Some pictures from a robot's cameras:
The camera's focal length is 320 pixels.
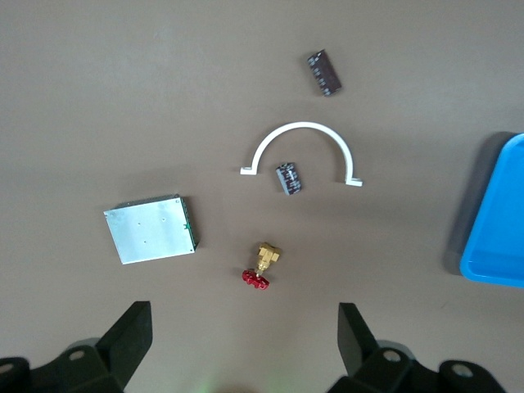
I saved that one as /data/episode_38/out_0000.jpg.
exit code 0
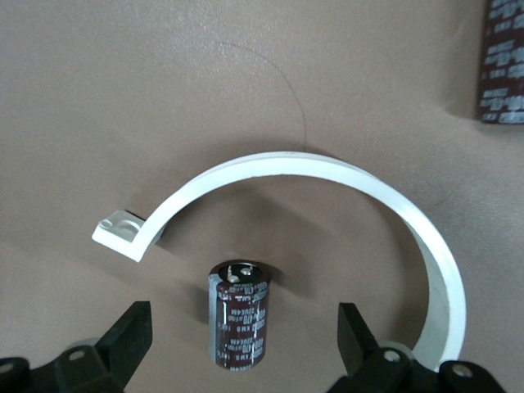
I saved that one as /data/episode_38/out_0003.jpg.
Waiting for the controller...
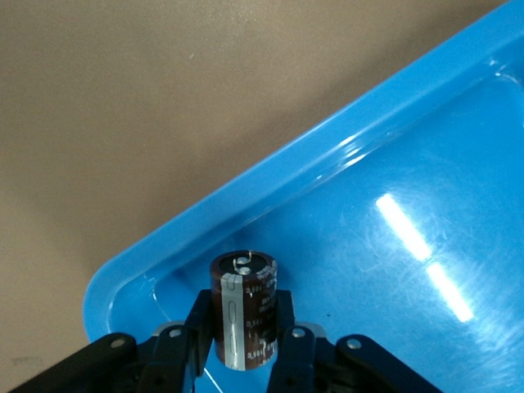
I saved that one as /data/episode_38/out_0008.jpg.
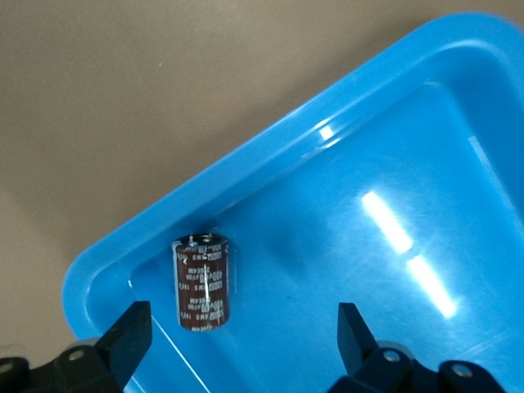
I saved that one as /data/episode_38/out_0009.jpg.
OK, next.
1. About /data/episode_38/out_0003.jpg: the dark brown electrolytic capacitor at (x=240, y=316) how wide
28 mm
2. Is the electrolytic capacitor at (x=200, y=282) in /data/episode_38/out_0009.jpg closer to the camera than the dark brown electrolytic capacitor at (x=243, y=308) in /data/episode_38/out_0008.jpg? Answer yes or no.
no
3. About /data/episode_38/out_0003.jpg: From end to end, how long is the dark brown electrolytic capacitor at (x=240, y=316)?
53 mm
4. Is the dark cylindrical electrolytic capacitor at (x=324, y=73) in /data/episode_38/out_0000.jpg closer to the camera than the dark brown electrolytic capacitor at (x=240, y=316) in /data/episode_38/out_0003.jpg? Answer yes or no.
no
